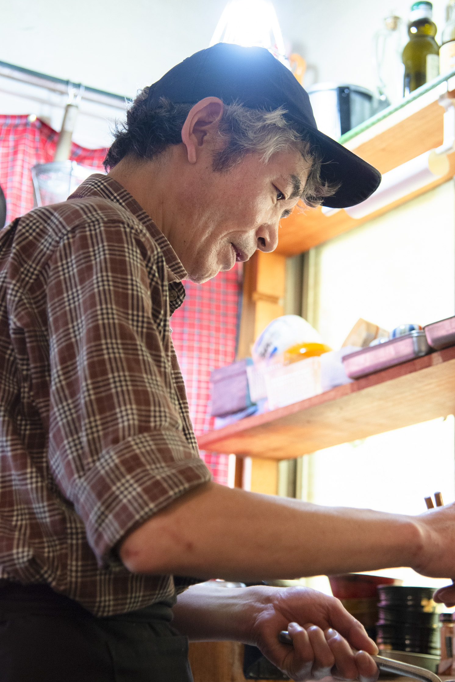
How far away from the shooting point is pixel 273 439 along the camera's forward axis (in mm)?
2232

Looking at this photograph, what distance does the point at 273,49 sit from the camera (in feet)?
6.59

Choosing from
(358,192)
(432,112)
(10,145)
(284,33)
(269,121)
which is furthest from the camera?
(284,33)

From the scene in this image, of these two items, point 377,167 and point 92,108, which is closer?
point 377,167

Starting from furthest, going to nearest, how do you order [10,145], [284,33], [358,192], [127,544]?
[284,33] > [10,145] > [358,192] > [127,544]

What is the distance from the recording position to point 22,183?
2370mm

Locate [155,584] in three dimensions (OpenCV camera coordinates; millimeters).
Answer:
(-70, 238, 837)

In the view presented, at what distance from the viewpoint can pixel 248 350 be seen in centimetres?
255

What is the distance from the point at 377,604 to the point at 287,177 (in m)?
1.04

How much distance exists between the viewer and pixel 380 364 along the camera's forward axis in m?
1.70

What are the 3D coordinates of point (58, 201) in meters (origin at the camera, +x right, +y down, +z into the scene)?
(-0.46, -0.38, 2.27)

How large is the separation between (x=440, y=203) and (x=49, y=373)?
1.52 m

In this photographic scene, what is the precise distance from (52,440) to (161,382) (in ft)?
0.37

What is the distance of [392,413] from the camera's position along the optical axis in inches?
78.0

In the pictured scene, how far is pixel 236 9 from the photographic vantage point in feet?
6.43

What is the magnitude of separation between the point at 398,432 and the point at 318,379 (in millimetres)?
327

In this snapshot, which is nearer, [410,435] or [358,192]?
[358,192]

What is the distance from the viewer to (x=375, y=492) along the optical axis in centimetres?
218

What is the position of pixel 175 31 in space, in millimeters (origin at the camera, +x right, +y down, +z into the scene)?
(-171, -1022, 2750)

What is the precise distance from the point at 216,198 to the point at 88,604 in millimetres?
547

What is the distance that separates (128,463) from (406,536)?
305 millimetres

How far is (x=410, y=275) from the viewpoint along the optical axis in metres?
2.19
